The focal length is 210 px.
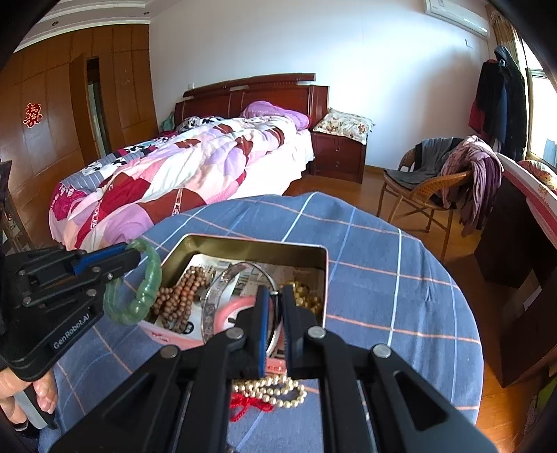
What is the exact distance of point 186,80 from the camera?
2.191 m

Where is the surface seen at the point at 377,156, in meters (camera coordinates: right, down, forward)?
(1.141, -0.872, 1.982)

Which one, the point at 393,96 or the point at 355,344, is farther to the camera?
the point at 393,96

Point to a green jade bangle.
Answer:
(146, 282)

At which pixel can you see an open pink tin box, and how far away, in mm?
(325,278), 210 mm

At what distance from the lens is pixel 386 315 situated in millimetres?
210

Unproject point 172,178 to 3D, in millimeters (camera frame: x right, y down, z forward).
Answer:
(-391, -233, 754)

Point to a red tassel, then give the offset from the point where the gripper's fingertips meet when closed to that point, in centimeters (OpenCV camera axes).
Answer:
[250,402], offset (-2.0, 10.7, 1.6)

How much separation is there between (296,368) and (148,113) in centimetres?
375.8

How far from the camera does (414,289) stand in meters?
0.229

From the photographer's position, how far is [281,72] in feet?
5.905

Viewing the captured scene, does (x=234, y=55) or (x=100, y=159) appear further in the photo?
(x=234, y=55)

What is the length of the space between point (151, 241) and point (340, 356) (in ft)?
1.201

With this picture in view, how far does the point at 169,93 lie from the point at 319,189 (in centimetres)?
269.5

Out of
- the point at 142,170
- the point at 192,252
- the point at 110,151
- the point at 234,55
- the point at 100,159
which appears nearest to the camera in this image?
the point at 192,252

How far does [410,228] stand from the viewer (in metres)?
1.271

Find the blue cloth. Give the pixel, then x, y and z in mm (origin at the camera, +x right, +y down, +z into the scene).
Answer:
[383,278], at (148, 54, 252)

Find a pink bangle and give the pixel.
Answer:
(226, 309)

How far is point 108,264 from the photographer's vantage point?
0.122m

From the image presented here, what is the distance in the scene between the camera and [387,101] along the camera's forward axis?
1570mm

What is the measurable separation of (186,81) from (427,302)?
3310 millimetres

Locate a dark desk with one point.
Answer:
[522,244]

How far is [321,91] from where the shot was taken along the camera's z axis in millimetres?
1663
